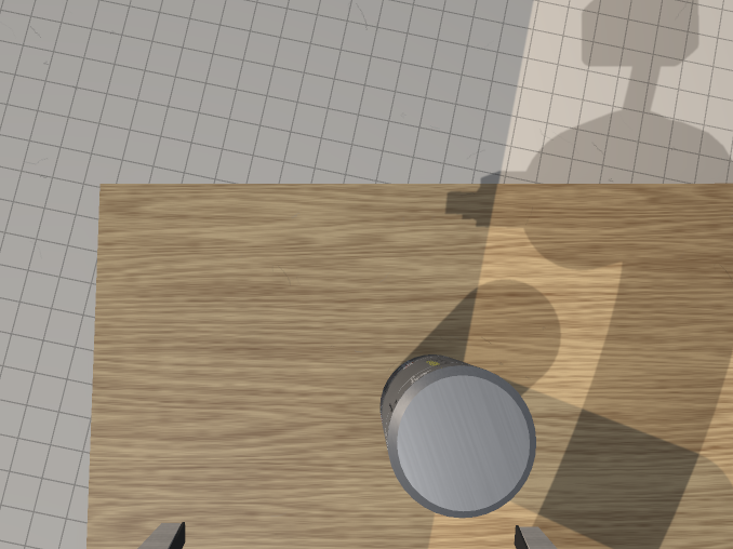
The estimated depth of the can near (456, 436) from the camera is 27cm.
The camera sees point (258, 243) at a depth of 40cm.
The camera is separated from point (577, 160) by 40cm.
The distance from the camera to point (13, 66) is 41cm.
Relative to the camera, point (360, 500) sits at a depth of 38cm.
